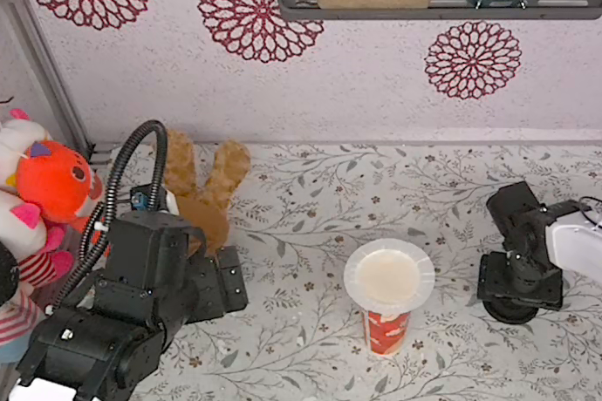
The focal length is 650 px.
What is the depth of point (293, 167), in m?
1.214
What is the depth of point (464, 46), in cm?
113.1
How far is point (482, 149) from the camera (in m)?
1.242
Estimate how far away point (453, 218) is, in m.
1.134
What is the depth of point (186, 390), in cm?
93.3
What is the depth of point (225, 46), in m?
1.116
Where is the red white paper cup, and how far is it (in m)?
(386, 335), 0.899 m
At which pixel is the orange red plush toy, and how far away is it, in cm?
(48, 172), 88.8 cm
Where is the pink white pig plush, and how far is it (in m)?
(35, 244), 0.889 m
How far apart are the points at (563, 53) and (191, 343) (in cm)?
79.0
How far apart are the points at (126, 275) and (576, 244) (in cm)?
45.9
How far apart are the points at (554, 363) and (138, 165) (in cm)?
81.0
